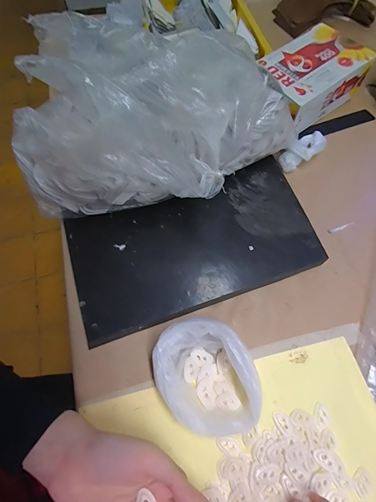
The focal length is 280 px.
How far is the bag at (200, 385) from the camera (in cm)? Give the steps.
Endpoints: (206, 319), (207, 437)
Actual size ≈ 12.4 cm
Size in pixels = √((207 − 206)² + (437 − 319)²) = 118 px
Depth = focal length × actual size / size in pixels = 280 × 12.4 / 118 = 29.4 cm
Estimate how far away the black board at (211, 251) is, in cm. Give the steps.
Endpoints: (75, 285), (303, 208)
Actual size ≈ 30.8 cm
Size in pixels = √((303 − 75)² + (285 − 208)²) = 241 px
Depth = focal length × actual size / size in pixels = 280 × 30.8 / 241 = 35.8 cm
